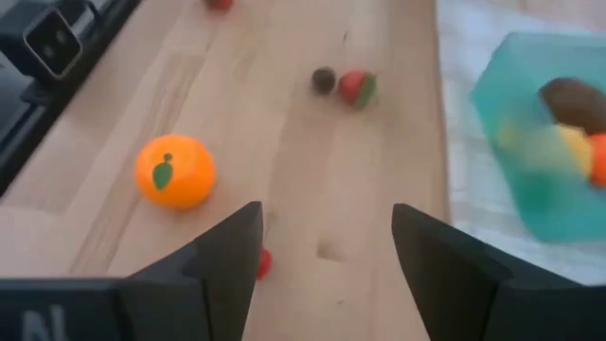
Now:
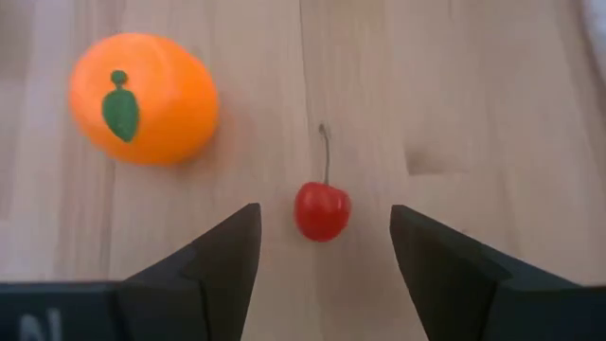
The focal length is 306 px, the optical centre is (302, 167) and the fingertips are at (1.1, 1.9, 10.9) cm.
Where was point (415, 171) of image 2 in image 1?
[320, 255]
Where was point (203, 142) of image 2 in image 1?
[198, 201]
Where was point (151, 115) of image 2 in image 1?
[177, 179]
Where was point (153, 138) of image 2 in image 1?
[173, 192]
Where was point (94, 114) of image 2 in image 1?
[147, 172]
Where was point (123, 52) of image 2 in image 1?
[174, 144]
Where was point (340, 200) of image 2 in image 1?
[266, 256]
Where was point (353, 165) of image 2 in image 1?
[284, 240]
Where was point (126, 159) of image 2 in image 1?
[153, 199]
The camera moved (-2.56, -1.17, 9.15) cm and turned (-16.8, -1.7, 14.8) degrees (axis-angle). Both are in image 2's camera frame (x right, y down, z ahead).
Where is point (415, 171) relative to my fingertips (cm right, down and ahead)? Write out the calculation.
In image 1: (320, 255)
Lens distortion: small
With the camera's turn undone = (320, 255) rotated by (16.8, 1.7, -14.8) degrees = (338, 156)
Disparity in x = 338 − 415 = -77 px
Pixels from centre = 338 − 302 = 36 px
Depth = (focal length × move right − pixels from centre × move ahead) / disparity = (306 × (-2.56) − 36 × 9.15) / (-77) = (-783.36 − 329.4) / (-77) = -1112.76 / (-77) = 14.5 cm
Right of the camera = (x − centre x) × depth / focal length = (415 − 302) × 14.5 / 306 = 5.4 cm
Down from the camera = (y − centre y) × depth / focal length = (171 − 167) × 14.5 / 306 = 0.2 cm
From the fingertips = (right, down, depth) − fingertips = (5.4, 0.2, 14.5) − (1.1, 1.9, 10.9) = (4.3, -1.7, 3.6) cm
If I closed now, would that point be between the fingertips? no
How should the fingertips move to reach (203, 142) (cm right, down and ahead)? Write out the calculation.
In image 1: (198, 201)
Lens distortion: small
With the camera's turn undone = (198, 201) rotated by (16.8, 1.7, -14.8) degrees = (209, 136)
Disparity in x = 209 − 203 = 6 px, too small to triangulate
Depth ≈ 13.2 cm
Right of the camera = (x − centre x) × depth / focal length = (203 − 302) × 13.2 / 306 = -4.3 cm
Down from the camera = (y − centre y) × depth / focal length = (142 − 167) × 13.2 / 306 = -1.1 cm
From the fingertips = (right, down, depth) − fingertips = (-4.3, -1.1, 13.2) − (1.1, 1.9, 10.9) = (-5.4, -3.0, 2.3) cm
If I closed now, would that point be between the fingertips? no
